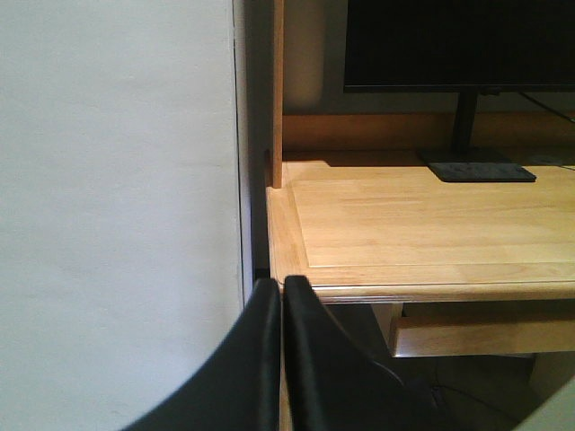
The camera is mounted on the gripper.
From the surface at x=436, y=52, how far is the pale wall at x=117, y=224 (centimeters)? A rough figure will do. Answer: 63 centimeters
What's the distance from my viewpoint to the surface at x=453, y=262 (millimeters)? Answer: 557 millimeters
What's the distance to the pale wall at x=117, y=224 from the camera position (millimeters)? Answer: 787 millimeters
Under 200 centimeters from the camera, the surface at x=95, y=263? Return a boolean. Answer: true
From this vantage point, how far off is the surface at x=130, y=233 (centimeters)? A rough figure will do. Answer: 80 centimeters
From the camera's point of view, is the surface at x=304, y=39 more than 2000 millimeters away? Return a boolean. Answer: false
